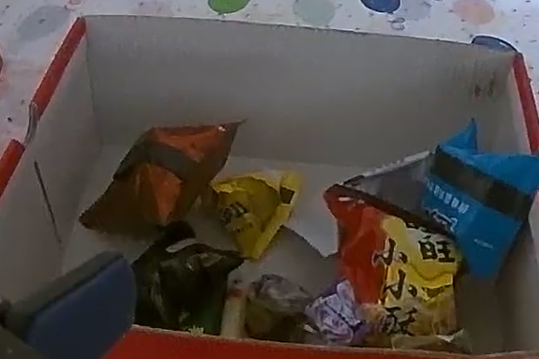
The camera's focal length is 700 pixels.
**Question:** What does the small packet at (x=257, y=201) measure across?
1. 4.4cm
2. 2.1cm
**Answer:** 1

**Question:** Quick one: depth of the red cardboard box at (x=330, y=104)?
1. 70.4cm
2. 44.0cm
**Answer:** 2

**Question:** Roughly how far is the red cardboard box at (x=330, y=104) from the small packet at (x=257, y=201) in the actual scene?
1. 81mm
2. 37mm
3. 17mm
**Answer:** 1

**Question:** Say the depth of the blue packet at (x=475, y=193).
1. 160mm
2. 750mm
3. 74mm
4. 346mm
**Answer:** 4

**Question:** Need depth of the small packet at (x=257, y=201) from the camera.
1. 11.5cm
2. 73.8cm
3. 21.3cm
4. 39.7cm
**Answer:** 4

